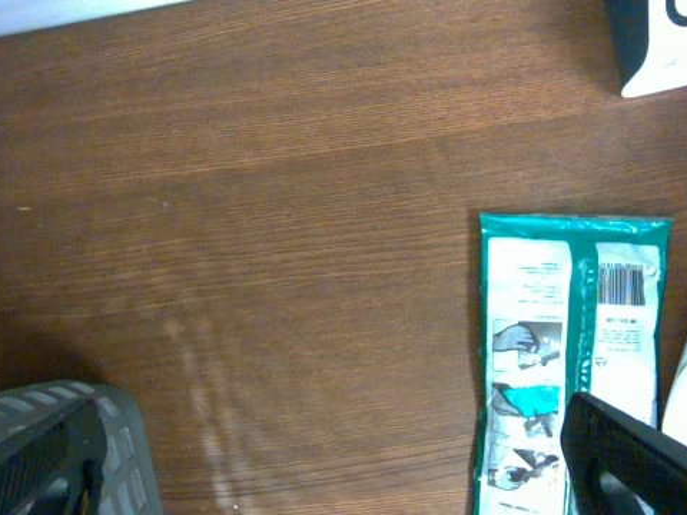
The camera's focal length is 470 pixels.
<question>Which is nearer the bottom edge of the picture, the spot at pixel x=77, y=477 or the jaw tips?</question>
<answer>the spot at pixel x=77, y=477</answer>
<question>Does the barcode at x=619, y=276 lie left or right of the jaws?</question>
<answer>right</answer>
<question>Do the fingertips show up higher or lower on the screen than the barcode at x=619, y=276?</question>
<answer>lower</answer>
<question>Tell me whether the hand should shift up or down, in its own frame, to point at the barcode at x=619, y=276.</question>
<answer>down</answer>
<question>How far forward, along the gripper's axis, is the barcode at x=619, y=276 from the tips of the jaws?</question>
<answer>0.234 m</answer>
